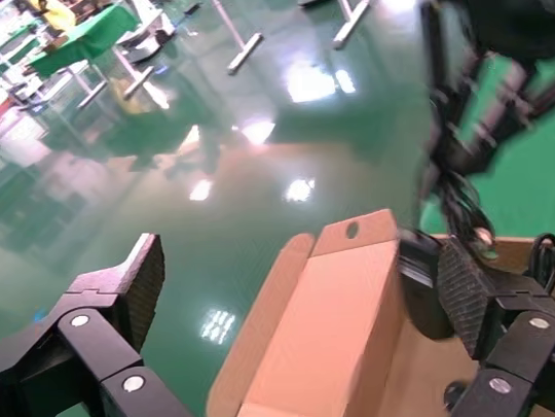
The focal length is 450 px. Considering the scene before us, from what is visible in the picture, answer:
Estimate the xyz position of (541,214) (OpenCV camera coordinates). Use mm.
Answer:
(308, 7, 522)

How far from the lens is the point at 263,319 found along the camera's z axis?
1.982 feet

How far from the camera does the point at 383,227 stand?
0.554m

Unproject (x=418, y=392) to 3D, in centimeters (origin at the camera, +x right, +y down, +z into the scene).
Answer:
(14.2, 18.6, 44.3)

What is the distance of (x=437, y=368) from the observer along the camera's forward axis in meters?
0.450

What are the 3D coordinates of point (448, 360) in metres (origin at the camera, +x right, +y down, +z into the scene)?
(0.174, 0.155, 0.449)

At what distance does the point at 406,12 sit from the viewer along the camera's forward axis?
9.669 ft

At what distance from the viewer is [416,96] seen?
227.2 centimetres

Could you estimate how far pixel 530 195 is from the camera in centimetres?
54.8

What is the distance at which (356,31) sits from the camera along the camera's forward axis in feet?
10.201

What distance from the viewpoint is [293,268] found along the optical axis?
2.103 feet

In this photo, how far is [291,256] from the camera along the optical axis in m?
0.660
